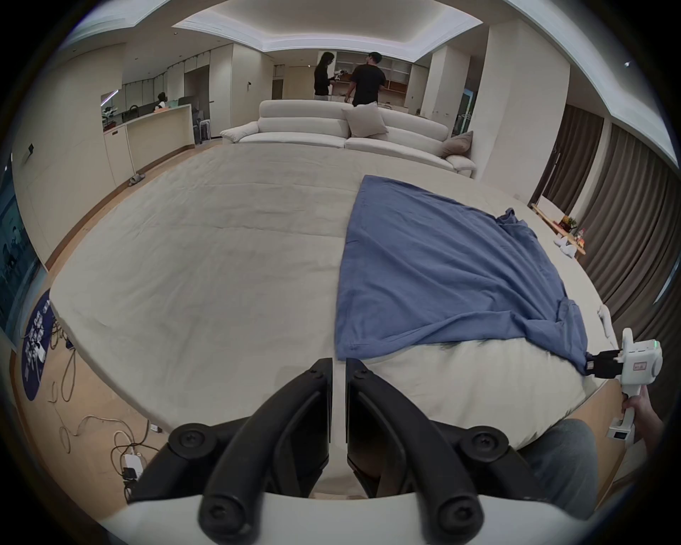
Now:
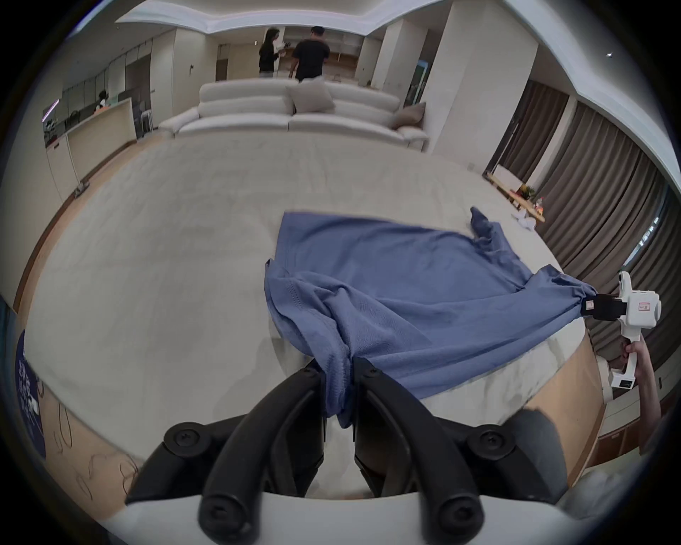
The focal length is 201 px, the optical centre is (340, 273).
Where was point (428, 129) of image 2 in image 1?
[476, 159]
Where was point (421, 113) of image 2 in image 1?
[469, 142]
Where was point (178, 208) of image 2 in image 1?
[252, 194]
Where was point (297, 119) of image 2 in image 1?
[352, 142]
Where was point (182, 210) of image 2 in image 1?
[255, 195]
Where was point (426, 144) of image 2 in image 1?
[474, 173]
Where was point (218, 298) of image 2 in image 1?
[290, 264]
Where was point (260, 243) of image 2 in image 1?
[331, 228]
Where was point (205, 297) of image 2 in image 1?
[277, 261]
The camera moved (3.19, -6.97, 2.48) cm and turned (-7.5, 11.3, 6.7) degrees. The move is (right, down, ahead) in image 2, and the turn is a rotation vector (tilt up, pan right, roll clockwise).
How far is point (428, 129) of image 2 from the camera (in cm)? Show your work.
In image 1: (476, 159)
Lens distortion: too large to triangulate
Estimated depth ~ 158.6 cm
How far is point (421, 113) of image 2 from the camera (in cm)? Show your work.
In image 1: (469, 142)
Lens distortion: too large to triangulate
Estimated depth ~ 156.4 cm
